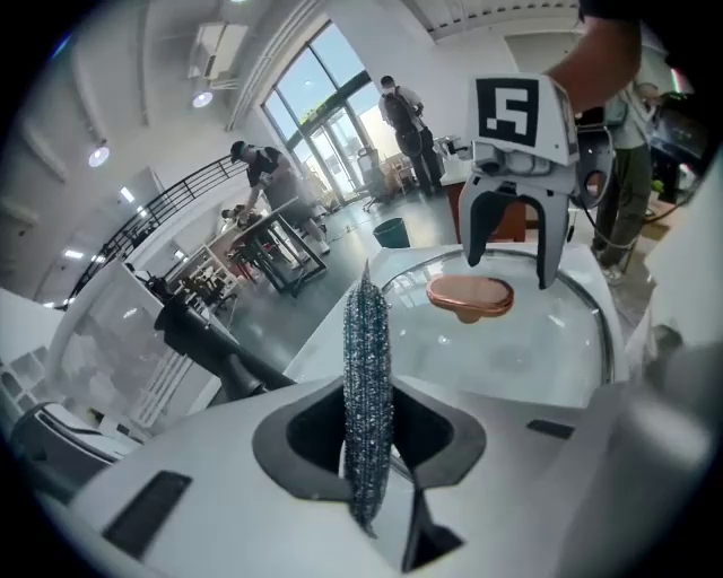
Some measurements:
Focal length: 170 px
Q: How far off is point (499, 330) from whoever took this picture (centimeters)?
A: Maybe 14.6 centimeters.
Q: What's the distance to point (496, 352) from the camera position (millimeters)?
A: Maybe 134 millimeters.
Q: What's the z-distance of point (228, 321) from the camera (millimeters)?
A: Estimated at 2310 millimeters.
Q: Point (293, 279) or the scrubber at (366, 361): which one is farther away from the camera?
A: Looks like point (293, 279).
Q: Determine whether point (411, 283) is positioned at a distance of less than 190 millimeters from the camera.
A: No.
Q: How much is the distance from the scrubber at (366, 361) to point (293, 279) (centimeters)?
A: Just about 201.4 centimeters.
